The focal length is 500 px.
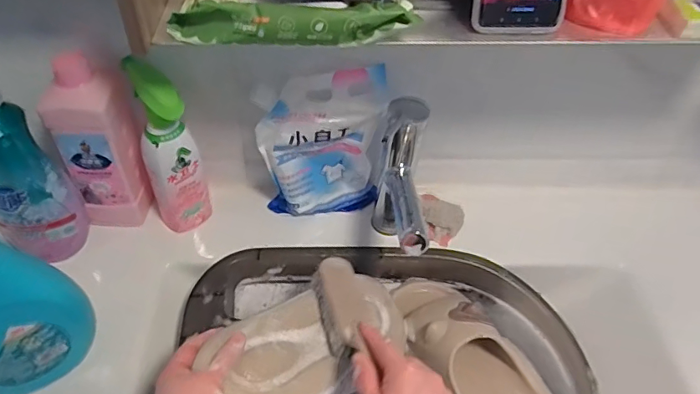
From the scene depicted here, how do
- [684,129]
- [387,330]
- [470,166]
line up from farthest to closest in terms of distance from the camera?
1. [470,166]
2. [684,129]
3. [387,330]

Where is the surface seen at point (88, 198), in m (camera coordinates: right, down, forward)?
(-0.341, 0.002, 0.621)

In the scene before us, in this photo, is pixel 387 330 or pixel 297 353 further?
pixel 387 330

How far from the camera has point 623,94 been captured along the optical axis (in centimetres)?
71.7

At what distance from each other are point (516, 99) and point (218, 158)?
1.510ft

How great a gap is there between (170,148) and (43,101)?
5.86 inches

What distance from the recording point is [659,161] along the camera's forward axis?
29.44 inches

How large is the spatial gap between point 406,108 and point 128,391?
1.475 feet

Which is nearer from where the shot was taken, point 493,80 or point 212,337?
point 212,337

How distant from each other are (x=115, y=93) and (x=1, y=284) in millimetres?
251

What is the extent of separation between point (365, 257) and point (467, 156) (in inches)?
11.10

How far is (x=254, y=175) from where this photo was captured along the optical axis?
71.9cm

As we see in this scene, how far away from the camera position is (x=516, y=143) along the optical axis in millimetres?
807

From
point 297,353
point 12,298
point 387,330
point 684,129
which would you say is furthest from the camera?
point 684,129

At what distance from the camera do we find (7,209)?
0.55 metres

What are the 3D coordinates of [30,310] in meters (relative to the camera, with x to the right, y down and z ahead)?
(-0.302, 0.108, 0.447)

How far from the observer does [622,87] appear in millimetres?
714

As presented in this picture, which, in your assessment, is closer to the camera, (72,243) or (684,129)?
(72,243)

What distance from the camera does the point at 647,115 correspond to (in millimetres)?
706

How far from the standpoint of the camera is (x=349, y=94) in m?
0.60

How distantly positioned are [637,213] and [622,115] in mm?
156

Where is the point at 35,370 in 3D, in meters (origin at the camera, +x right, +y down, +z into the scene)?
(-0.327, 0.181, 0.493)

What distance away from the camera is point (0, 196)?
0.54 metres
